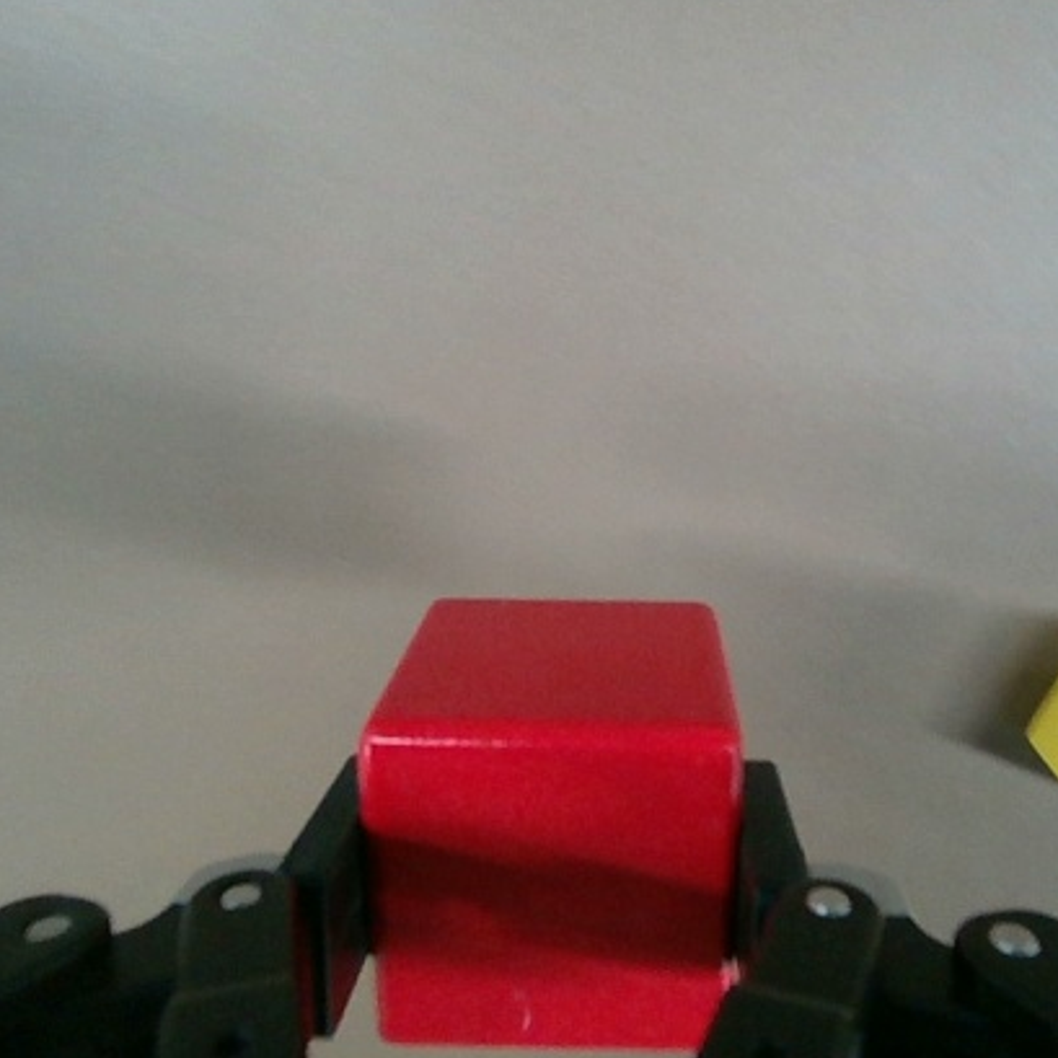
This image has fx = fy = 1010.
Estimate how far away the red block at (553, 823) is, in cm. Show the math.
Actual size ~ 4.9 cm
Opposite edges: (366, 823), (738, 823)
Apparent size = 738 - 366 = 372 px
Depth = focal length * actual size / apparent size = 1010 * 4.9 / 372 = 13.3 cm
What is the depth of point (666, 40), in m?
0.28
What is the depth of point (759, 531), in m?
0.32
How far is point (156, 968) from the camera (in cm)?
10.8
